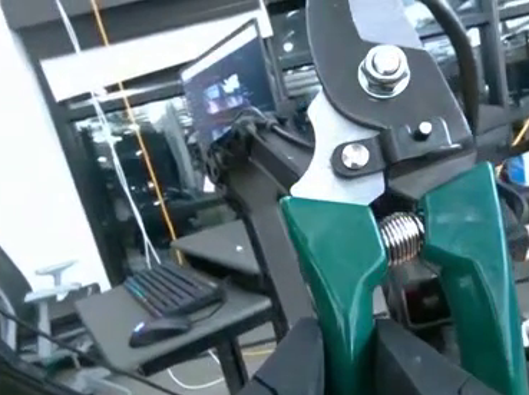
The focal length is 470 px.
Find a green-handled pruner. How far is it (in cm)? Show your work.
Location: (393, 132)
Edge pixels: (300, 263), (502, 229)
Size in pixels = sqrt((502 - 300)^2 + (263 - 229)^2) = 205 px
Physical size: about 4.4 cm
Distance from the camera = focal length * physical size / size in pixels = 470 * 4.4 / 205 = 10.1 cm
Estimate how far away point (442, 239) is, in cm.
10.0
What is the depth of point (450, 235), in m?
0.100
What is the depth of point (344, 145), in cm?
10.7
